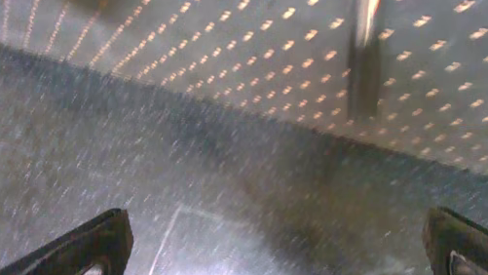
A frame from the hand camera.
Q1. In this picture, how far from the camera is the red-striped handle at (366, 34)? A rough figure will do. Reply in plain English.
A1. It's 159 mm away.

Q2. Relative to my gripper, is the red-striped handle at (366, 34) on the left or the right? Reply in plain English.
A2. Right, judging by the image.

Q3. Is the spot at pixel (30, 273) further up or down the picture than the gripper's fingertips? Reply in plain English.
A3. The spot at pixel (30, 273) is further down in the picture.

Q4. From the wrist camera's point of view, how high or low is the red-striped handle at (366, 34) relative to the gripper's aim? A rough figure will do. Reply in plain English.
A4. Offset is 34 mm up.

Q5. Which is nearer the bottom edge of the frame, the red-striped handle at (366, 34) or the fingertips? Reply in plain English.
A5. The fingertips are nearer the bottom of the frame than the red-striped handle at (366, 34).

